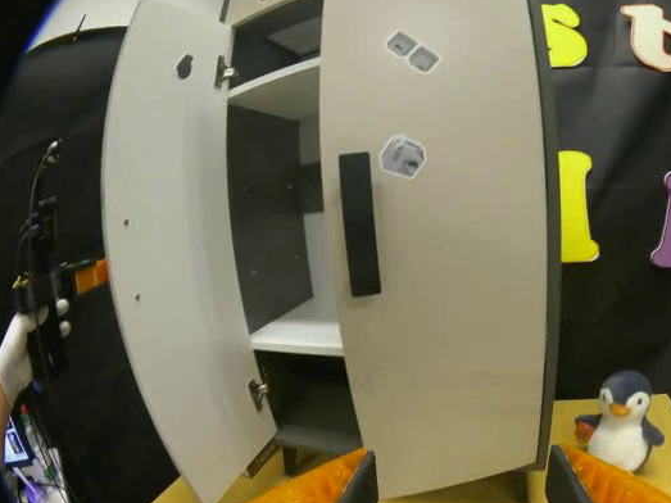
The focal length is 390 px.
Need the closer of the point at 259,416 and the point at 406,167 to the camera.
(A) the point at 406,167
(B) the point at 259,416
A
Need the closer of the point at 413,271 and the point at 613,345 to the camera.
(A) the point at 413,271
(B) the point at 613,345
A
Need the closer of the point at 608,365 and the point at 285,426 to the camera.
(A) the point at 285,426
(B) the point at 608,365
A
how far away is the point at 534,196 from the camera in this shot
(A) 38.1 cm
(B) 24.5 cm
A
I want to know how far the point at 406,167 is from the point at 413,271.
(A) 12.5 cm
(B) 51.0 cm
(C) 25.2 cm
A
